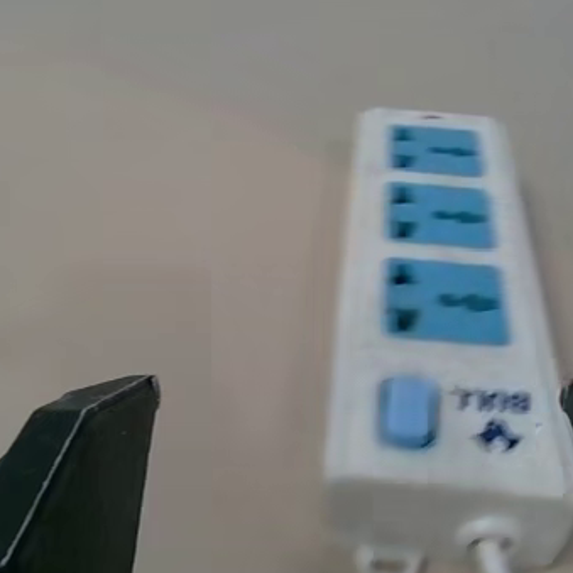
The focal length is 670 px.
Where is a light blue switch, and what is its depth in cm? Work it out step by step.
Position in the image: (408, 398)
Edges: (379, 412), (436, 412)
Apparent span = 436 - 379 = 57 px
Real span ≈ 1.3 cm
Distance = focal length · real span / apparent span = 670 · 1.3 / 57 = 15.3 cm
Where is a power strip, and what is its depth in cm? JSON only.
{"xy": [452, 450], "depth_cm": 15.1}
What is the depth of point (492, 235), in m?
0.206
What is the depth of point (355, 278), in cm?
19.0
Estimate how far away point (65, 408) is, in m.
0.076
